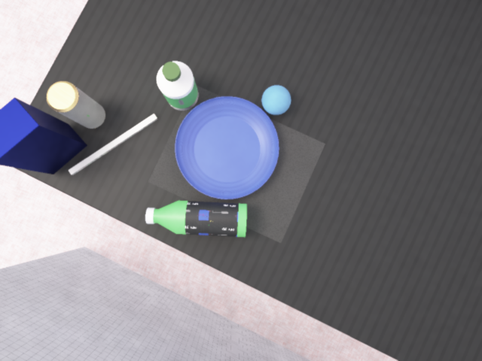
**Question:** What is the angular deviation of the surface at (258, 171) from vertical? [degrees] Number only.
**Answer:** 66

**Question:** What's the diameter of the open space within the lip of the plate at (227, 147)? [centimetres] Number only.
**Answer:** 19.9

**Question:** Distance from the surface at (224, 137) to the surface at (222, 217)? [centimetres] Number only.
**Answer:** 17.0

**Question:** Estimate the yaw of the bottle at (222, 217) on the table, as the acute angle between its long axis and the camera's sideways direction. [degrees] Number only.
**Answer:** 3

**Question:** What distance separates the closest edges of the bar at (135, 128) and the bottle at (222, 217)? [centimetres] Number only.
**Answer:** 14.4

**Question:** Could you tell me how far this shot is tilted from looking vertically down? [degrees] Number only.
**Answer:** 4

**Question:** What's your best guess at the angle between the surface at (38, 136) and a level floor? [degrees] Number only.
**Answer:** 90

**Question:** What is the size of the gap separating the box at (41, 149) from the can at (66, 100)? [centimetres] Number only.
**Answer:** 2.0

